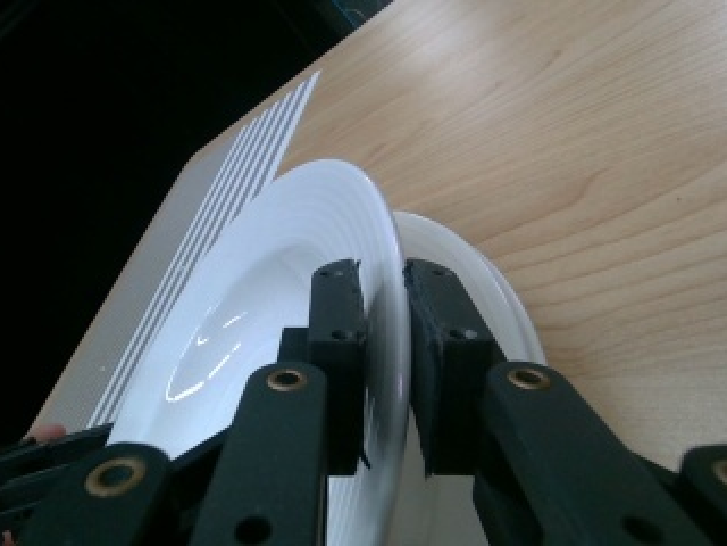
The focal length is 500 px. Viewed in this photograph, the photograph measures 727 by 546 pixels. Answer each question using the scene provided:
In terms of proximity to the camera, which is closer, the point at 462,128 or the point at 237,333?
the point at 237,333

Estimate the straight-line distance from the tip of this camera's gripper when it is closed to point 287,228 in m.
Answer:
0.092

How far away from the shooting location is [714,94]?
17.9 centimetres

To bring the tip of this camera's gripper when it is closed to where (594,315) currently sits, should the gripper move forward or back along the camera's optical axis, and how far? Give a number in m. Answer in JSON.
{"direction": "forward", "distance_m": 0.050}

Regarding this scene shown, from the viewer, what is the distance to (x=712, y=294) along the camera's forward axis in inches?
5.61

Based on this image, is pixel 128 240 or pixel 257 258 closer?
pixel 257 258

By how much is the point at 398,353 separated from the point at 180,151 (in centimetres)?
141.4

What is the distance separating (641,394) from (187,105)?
4.677ft

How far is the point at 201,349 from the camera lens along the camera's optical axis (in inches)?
9.09

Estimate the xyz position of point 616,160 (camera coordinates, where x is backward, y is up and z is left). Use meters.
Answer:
(-0.192, 0.043, -0.096)

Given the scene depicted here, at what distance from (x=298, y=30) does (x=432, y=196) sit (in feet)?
4.367

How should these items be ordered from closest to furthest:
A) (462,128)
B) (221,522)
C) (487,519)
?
(221,522) < (487,519) < (462,128)

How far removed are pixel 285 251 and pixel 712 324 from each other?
14.2 cm

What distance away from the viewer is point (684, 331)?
142 mm

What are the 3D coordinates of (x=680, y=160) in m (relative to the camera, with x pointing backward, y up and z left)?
(-0.174, 0.039, -0.108)

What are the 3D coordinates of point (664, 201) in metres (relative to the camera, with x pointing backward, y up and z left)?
(-0.169, 0.024, -0.100)

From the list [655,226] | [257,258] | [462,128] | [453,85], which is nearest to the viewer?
[655,226]

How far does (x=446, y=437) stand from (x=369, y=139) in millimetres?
299

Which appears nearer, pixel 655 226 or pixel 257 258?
pixel 655 226

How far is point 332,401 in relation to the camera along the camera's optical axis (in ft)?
0.256

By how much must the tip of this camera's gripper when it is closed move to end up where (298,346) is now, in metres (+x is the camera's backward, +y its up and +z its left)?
(0.026, -0.007, 0.015)

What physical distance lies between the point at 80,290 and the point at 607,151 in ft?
4.105

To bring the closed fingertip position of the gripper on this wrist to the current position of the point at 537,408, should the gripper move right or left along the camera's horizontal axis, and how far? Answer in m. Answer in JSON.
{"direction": "right", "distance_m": 0.019}

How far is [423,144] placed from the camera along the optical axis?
0.295 metres

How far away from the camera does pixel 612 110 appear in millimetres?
208

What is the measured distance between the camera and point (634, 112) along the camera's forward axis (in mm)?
200

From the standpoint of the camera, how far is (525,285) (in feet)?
0.618
